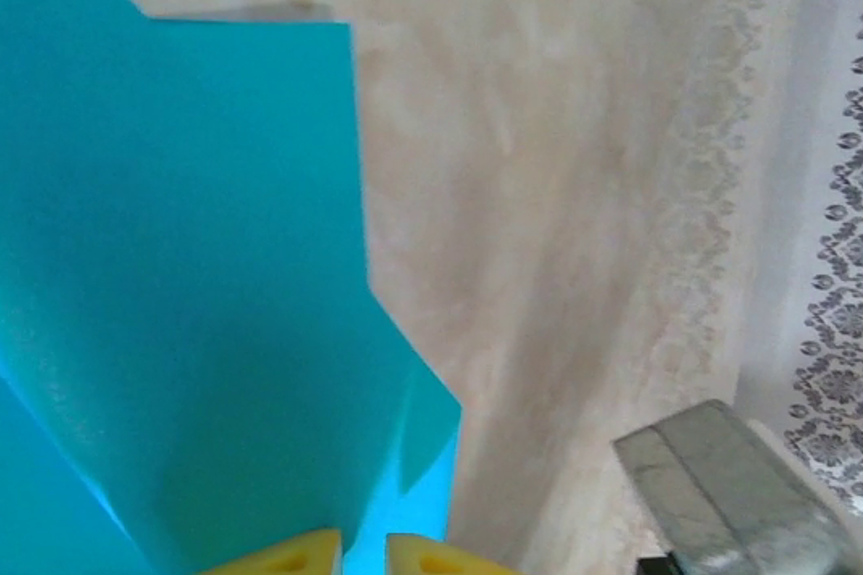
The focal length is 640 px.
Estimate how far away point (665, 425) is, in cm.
12.5
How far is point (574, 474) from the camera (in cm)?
22.7
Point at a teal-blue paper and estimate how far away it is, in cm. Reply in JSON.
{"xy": [120, 189], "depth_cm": 6.8}
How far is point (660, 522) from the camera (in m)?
0.107
